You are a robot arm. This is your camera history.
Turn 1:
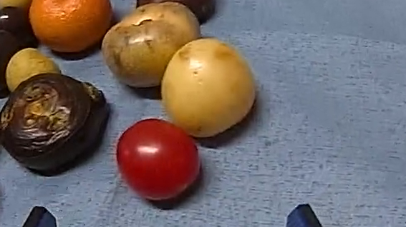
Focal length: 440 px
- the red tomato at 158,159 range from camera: 149 millimeters.
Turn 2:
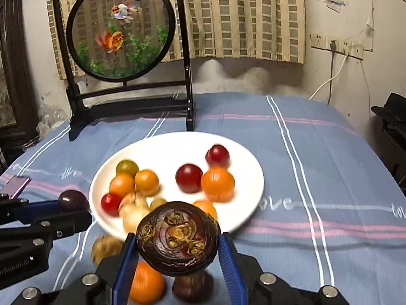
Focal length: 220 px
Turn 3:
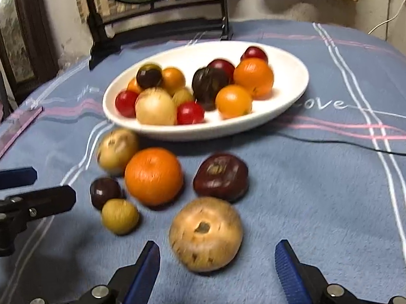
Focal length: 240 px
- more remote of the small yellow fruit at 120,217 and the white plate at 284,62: The white plate.
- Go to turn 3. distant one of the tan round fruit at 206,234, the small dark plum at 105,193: The small dark plum.
